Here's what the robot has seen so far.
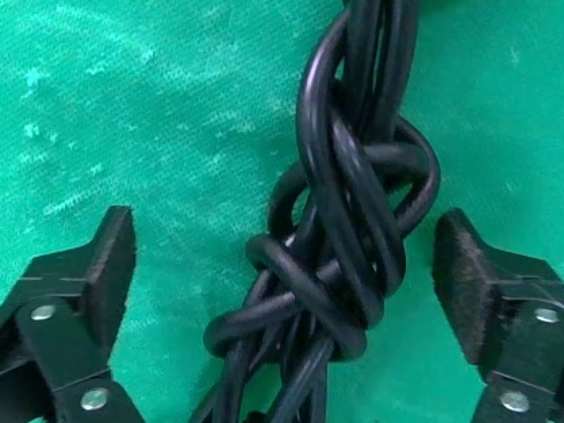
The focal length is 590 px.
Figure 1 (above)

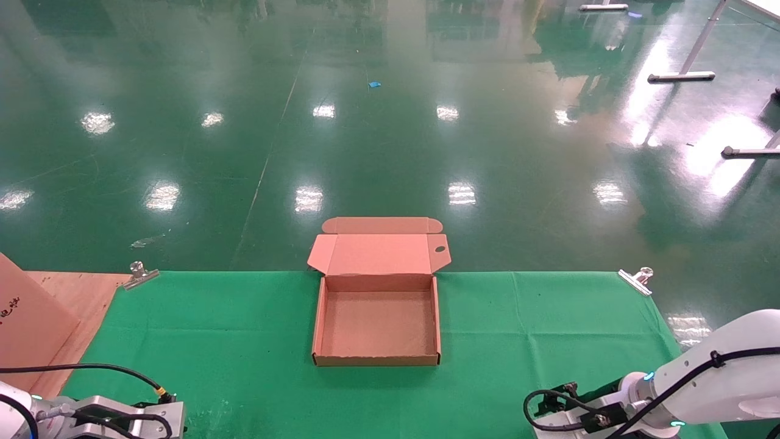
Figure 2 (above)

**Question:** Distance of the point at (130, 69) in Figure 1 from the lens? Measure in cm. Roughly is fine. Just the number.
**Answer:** 15

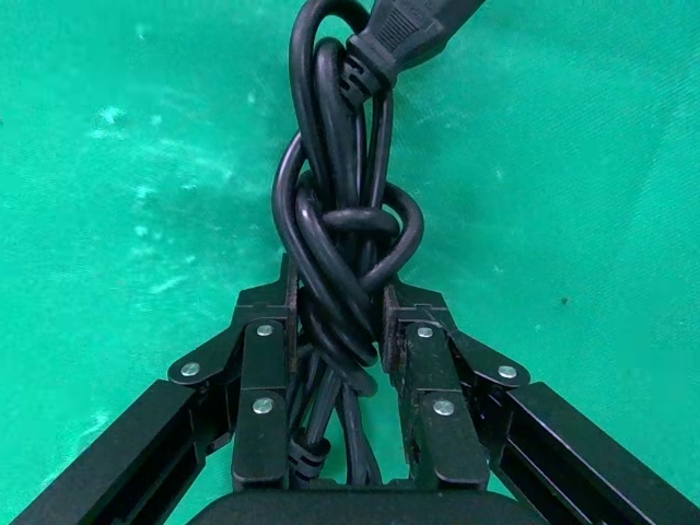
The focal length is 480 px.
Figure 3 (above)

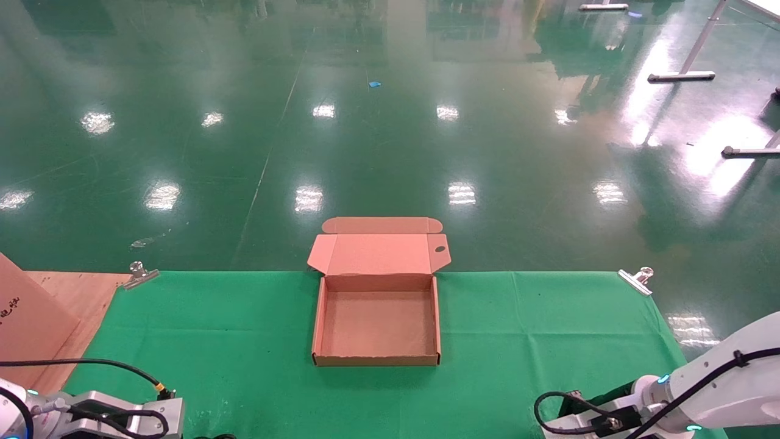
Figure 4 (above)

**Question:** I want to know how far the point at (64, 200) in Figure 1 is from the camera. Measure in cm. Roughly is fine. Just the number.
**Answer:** 16

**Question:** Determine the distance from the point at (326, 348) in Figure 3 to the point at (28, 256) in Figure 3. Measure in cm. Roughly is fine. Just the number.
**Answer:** 12

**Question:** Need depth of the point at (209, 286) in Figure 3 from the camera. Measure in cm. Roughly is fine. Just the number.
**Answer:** 18

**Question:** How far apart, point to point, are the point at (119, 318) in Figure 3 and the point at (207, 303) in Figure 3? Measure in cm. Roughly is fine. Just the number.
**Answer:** 4

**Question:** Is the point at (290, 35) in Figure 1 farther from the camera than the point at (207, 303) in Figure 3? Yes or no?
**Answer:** No.

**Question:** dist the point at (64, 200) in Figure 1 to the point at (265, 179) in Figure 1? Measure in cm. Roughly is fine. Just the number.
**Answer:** 6

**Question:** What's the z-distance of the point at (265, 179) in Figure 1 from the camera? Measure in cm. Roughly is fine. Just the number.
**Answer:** 16

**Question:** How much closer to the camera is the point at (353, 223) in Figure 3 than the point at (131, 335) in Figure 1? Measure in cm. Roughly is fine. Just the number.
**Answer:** 3

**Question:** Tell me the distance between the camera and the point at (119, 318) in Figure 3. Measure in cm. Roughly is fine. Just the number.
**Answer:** 18

